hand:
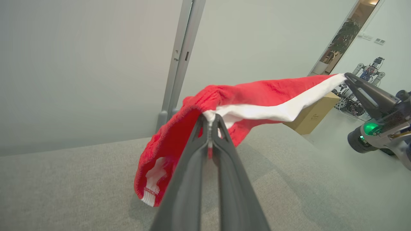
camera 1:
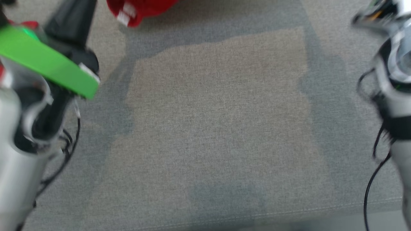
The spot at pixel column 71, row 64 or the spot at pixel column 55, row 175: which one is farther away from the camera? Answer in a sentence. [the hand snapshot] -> The spot at pixel column 71, row 64 is farther.
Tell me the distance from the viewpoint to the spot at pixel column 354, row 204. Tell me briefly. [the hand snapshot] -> Somewhere near 354 millimeters.
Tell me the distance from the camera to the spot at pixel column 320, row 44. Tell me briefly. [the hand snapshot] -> About 823 millimeters from the camera.
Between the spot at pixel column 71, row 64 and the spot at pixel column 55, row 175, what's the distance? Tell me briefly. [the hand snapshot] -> ~252 millimeters
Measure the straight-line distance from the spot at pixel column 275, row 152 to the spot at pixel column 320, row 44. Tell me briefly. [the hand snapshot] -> Just about 761 millimeters.
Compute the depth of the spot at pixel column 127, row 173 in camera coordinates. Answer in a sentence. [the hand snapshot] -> The camera is 236 millimeters from the spot at pixel column 127, row 173.
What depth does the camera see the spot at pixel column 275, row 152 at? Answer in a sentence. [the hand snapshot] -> I'd say 408 millimeters.
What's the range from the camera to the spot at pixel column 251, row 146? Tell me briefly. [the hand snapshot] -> Estimated at 391 millimeters.
